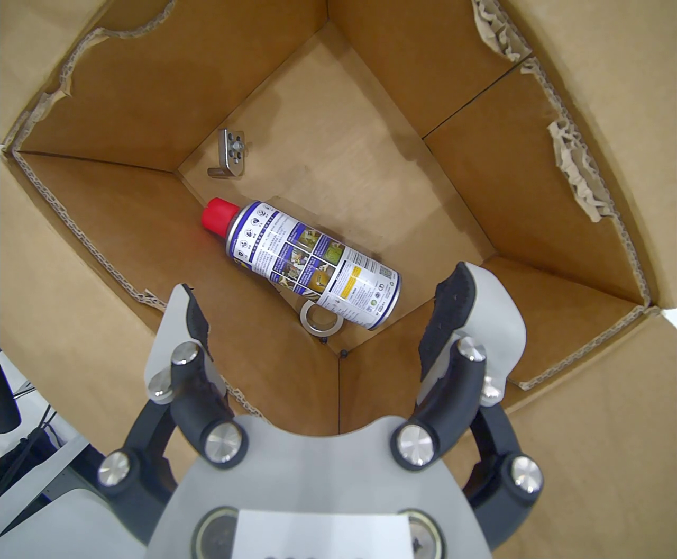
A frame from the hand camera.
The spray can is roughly 6 cm across.
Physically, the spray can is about 19 cm in length.
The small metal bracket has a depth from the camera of 24 cm.
